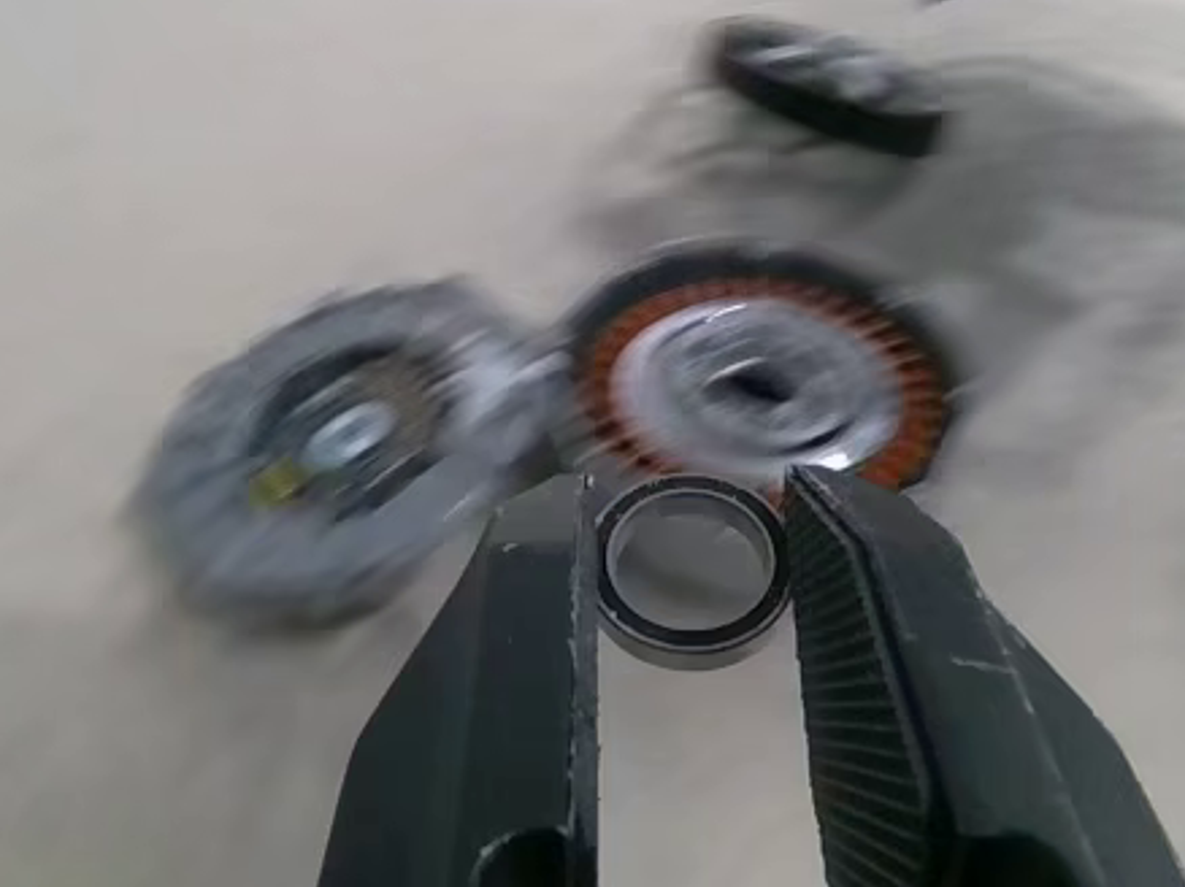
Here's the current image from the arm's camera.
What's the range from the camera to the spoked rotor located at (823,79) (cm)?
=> About 32.0 centimeters.
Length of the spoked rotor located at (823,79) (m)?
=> 0.075 meters or so.
